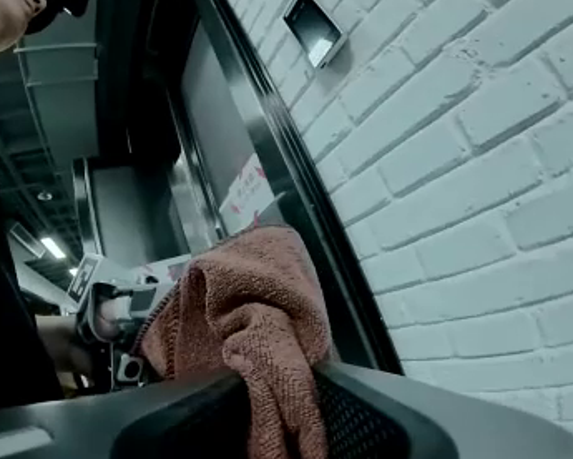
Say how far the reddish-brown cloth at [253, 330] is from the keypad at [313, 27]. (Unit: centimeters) That's roughly 45.7 centimeters.
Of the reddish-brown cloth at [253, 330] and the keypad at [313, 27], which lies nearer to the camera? The closer one is the reddish-brown cloth.
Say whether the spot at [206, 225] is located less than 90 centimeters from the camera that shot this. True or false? False.
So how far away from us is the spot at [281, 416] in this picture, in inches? Approximately 3.5 inches.
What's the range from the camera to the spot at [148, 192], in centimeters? 213.8 centimeters from the camera.
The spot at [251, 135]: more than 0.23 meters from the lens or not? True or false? True.
